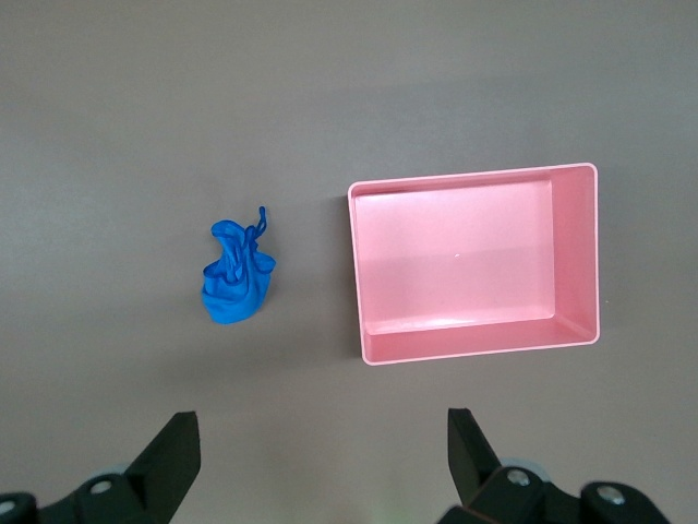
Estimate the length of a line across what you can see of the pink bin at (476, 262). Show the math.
True size ≈ 33.4 cm
Opposite edges: (356, 274), (597, 254)
Size in pixels = √((597 - 356)² + (274 - 254)²) = 242 px
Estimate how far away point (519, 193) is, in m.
0.633
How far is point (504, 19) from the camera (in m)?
0.601
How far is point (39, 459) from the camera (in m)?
0.675
